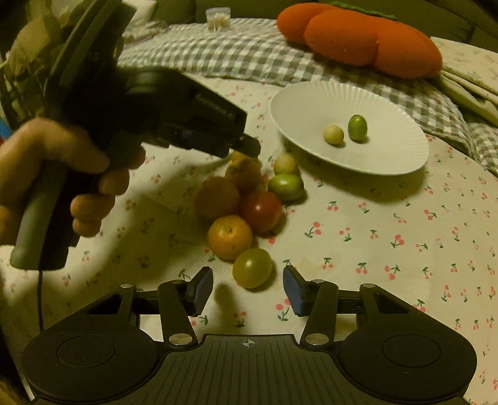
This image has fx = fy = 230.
- To centre the white fluted plate located at <398, 150> by extending the frame, which side should I extend, left or right? Answer in JSON.
- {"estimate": "right"}
- For someone standing across from the camera and looking straight back at it, is the yellow-green fruit located at <252, 268> to the right or left of the small green fruit located at <357, 128>? Answer in JSON.
- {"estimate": "right"}
- Reading the image from its top edge downward, does the yellow-green fruit located at <252, 268> come after the small green fruit located at <357, 128>? Answer in JSON.
- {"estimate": "yes"}
- Suppose a haze effect is added that grows stronger toward the top of the picture; which of the pale round fruit located at <333, 135> or the yellow-green fruit located at <252, 268> looks hazier? Answer in JSON.
- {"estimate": "the pale round fruit"}
- If I drag the small green fruit located at <357, 128> straight away from the yellow-green fruit located at <252, 268>, which way does it move in the image, right or left? Answer in JSON.
- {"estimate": "right"}
- Comparing closeness to the camera, which of these claims is accurate: the small green fruit located at <357, 128> is nearer or the yellow-green fruit located at <252, 268> is nearer? Answer in JSON.
- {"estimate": "the yellow-green fruit is nearer"}
